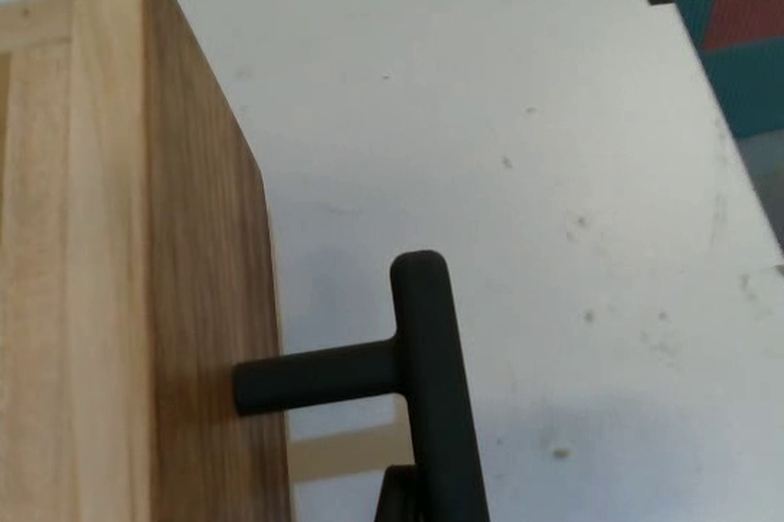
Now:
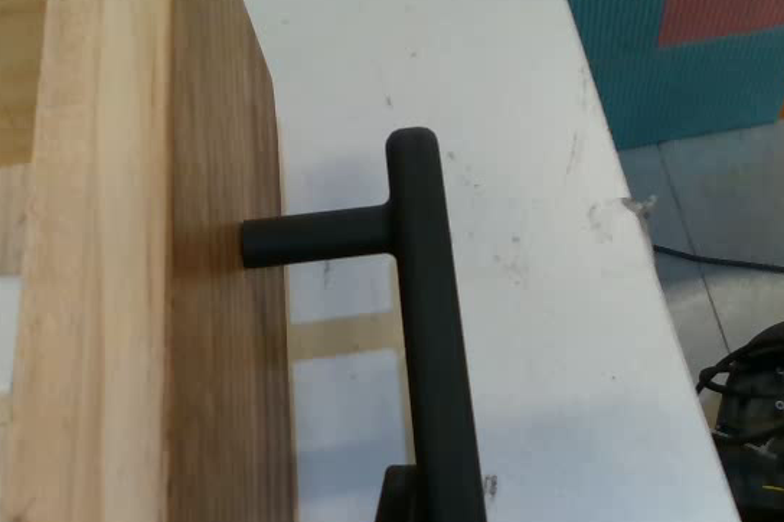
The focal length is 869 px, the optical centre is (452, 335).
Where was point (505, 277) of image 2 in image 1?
[655, 358]
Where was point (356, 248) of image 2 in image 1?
moved
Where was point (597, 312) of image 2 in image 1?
[763, 395]
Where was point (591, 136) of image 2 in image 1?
[735, 196]
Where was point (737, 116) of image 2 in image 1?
[781, 120]
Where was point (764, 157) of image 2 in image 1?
out of view
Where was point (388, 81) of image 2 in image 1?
[505, 140]
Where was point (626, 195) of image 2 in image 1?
[781, 262]
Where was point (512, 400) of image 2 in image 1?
[679, 498]
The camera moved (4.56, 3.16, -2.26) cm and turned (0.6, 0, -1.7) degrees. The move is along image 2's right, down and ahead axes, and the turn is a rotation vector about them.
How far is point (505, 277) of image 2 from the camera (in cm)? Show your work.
Same point in image 1: (655, 358)
Lens distortion: small
Without the rotation = (655, 358) rotated by (-0.6, 0, 1.7) degrees = (654, 373)
Shift in x = 654 - 505 = 149 px
Pixels from centre = 654 - 452 = 202 px
Depth = (focal length * move right - pixels from centre * move ahead) / shift = (869 * 4.56 - 202 * (-2.26)) / 149 = (3962.64 - (-456.52)) / 149 = 4419.16 / 149 = 29.7 cm
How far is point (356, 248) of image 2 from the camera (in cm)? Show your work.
Same point in image 1: it moved, so can't triangulate
Estimated depth: about 22.4 cm
